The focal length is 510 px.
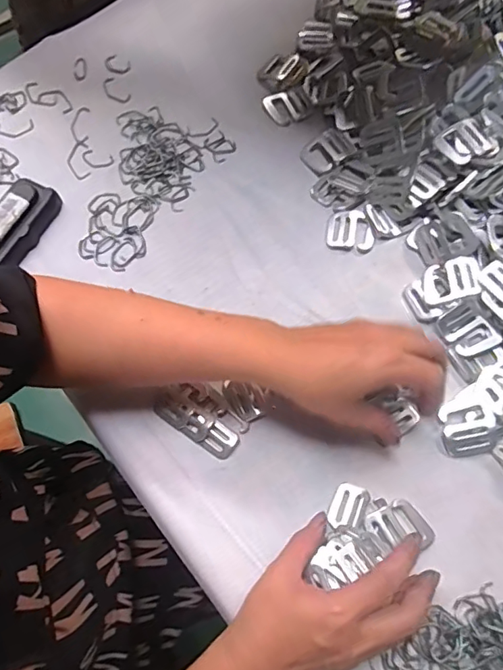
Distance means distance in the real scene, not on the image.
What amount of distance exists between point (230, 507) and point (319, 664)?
124 mm

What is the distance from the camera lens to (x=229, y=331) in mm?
361

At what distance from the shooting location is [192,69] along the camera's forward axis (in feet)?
1.871

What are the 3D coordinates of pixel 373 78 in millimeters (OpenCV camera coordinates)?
(121, -260, 553)

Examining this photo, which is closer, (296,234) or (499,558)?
(499,558)

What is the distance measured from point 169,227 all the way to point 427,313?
0.250 metres

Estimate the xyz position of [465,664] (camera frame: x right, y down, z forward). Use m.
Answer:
(0.148, 0.231, 0.365)

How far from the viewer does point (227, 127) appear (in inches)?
21.42

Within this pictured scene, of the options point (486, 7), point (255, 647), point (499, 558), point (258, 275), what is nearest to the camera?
point (255, 647)

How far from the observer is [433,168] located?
506 mm

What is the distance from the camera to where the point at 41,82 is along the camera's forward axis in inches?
21.93

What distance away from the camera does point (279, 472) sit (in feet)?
1.363

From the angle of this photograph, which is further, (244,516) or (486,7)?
(486,7)

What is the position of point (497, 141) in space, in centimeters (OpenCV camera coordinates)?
(22.0, -17.3, 49.9)

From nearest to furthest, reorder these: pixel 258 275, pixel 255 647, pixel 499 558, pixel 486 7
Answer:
pixel 255 647 < pixel 499 558 < pixel 258 275 < pixel 486 7

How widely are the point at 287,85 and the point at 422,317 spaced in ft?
0.957

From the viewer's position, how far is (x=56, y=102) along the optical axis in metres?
0.552

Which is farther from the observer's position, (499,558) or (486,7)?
(486,7)

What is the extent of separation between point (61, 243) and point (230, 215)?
16.5 centimetres

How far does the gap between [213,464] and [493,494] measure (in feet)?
0.721

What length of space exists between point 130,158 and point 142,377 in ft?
0.891

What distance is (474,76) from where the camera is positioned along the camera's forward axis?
51.0 centimetres

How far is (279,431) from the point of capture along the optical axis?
0.426 metres
